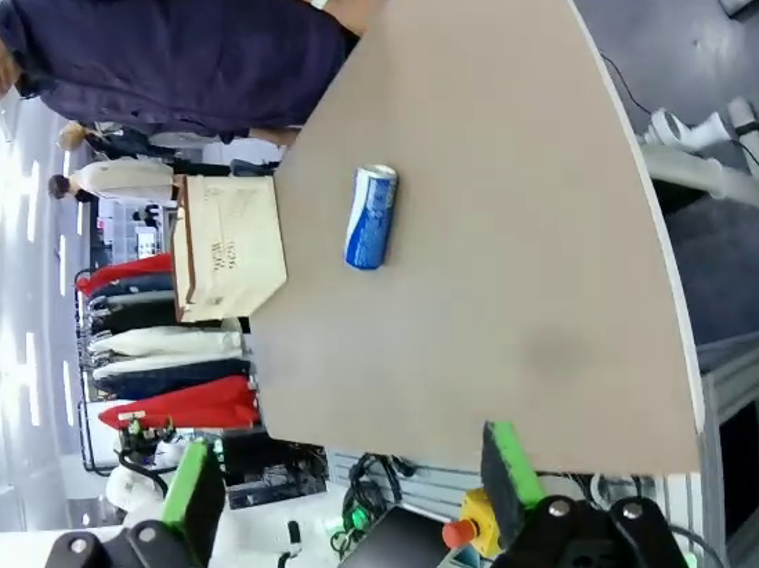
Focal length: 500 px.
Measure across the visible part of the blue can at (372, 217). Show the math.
Real span ≈ 5.5 cm
Edges: (350, 214), (392, 220)
Span in the image = √((392 − 350)² + (220 − 214)²) = 42 px
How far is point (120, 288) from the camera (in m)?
2.174
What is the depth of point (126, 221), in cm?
683.7
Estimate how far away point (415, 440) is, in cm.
62.5
